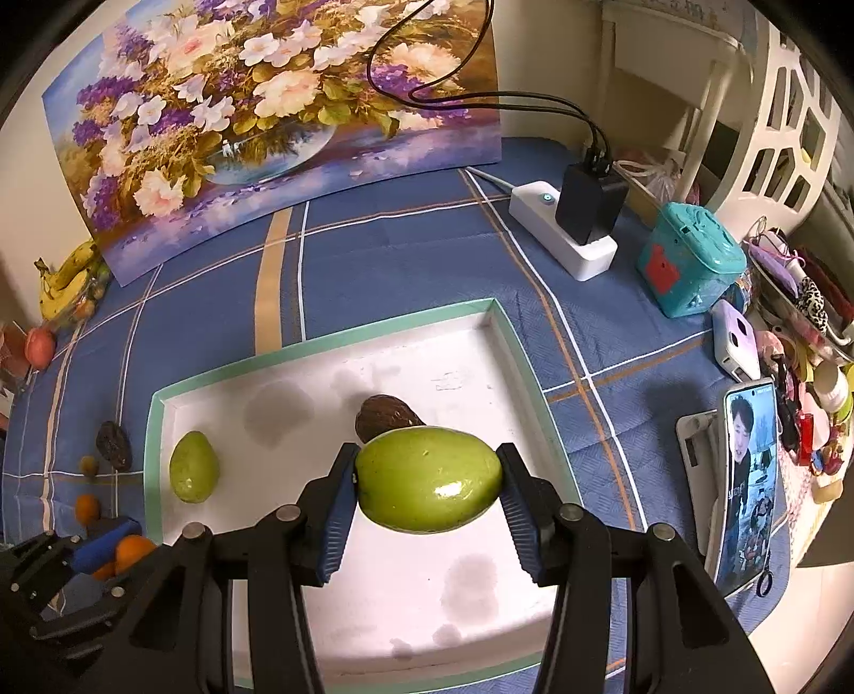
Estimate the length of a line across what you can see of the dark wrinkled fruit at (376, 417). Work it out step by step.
Real span ≈ 3.5 cm
Endpoints: (355, 424), (409, 407)
Span in pixels = √((409 - 355)² + (424 - 407)²) = 57 px
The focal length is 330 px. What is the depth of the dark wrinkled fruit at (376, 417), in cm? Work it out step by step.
Depth = focal length × real span / span in pixels = 330 × 3.5 / 57 = 20.3 cm
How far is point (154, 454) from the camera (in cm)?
19.2
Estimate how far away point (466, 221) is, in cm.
30.7
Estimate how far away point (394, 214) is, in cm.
31.9
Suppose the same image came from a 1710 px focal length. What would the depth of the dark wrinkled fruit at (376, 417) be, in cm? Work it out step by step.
Depth = focal length × real span / span in pixels = 1710 × 3.5 / 57 = 105.0 cm
